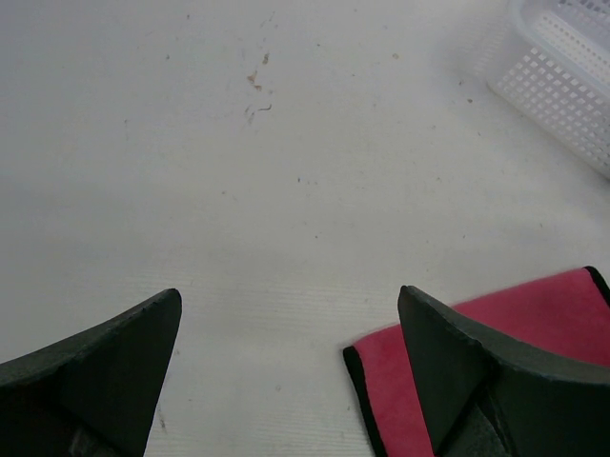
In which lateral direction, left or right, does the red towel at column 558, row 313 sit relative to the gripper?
right
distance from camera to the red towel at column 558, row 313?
389 mm
